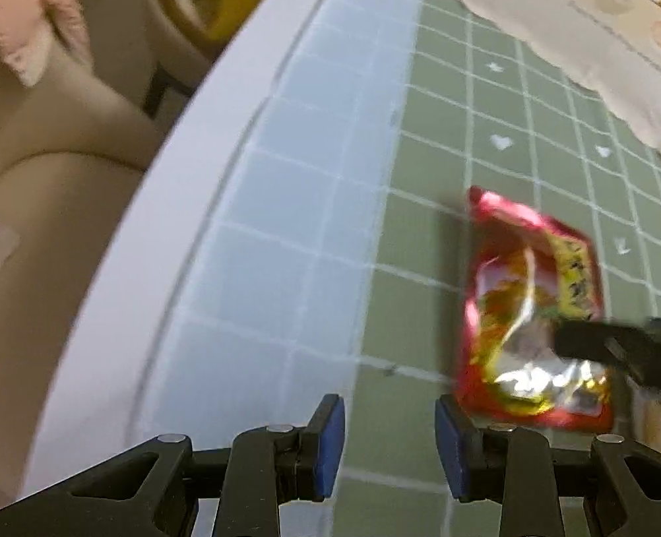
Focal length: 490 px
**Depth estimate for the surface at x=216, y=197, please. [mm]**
about 236 mm

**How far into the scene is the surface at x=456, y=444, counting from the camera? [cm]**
about 10.6 cm

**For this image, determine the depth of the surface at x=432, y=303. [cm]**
about 23.2 cm

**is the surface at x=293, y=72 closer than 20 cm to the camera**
no

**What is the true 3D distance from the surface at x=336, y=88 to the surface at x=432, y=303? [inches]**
about 6.0 in

